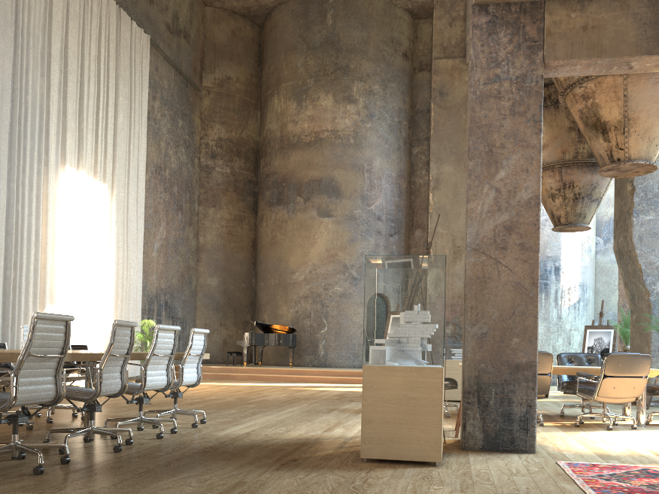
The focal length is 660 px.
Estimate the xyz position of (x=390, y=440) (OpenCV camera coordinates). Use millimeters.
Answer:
(452, 1420, 4719)

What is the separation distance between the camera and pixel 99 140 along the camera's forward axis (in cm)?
1501

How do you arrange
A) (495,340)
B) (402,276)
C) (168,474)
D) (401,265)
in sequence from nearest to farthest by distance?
(168,474)
(495,340)
(401,265)
(402,276)

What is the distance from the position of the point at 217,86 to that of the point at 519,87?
673 inches

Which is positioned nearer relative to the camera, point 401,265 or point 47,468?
point 47,468

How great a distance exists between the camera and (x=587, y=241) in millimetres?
19538

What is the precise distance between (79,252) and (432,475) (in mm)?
11345

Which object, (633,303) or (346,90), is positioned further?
(346,90)

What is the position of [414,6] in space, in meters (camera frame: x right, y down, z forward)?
(2.64, -7.35, 21.73)

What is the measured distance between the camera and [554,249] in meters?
18.9

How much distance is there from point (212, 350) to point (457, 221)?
34.6 ft

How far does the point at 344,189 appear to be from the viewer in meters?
20.1

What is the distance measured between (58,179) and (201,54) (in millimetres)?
9599

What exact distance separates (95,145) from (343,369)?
27.2 feet

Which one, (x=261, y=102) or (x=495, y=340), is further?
(x=261, y=102)

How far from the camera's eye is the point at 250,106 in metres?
22.5

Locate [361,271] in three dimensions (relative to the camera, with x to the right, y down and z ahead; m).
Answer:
(0.95, 0.75, 19.82)

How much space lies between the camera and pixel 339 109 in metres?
20.5

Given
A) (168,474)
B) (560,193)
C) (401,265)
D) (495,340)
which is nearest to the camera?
(168,474)

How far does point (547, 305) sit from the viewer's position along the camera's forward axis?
18554 mm

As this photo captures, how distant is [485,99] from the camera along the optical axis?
594 centimetres

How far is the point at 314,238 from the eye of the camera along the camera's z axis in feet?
65.4

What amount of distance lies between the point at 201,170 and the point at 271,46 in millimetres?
4519
